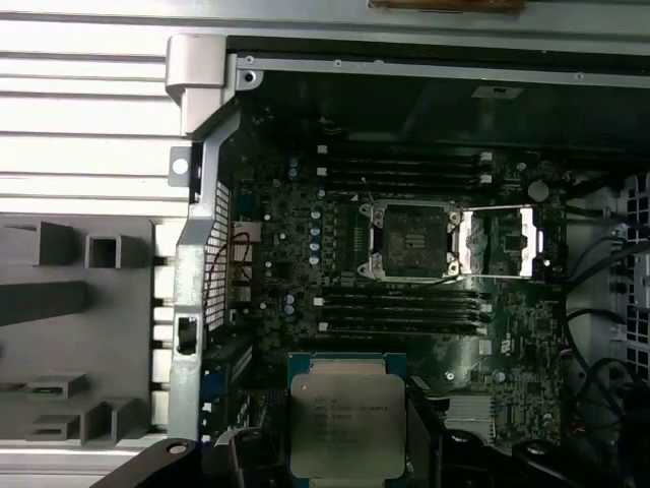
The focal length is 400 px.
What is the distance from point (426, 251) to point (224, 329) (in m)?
0.190

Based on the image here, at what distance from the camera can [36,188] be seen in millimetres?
390

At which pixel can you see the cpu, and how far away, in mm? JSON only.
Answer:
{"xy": [347, 425], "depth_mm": 148}

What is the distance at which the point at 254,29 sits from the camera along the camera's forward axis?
0.399 meters

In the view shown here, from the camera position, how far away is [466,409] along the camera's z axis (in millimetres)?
363

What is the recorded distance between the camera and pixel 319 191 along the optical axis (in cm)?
36.4

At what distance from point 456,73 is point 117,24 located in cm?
35.2

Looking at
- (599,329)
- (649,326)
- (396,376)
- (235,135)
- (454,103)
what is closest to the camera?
(396,376)

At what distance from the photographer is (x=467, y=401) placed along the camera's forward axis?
1.192ft

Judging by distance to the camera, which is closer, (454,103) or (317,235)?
(454,103)

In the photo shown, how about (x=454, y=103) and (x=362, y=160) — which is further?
(x=362, y=160)

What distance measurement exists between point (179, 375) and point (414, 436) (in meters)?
0.135

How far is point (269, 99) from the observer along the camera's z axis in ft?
0.904

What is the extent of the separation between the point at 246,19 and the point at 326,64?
0.751 feet

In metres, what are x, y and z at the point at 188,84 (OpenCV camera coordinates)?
(-0.075, -0.091, 0.224)

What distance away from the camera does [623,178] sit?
38.6 centimetres

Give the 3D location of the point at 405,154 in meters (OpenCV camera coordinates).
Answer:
(0.077, -0.087, 0.373)

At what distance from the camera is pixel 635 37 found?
1.344ft
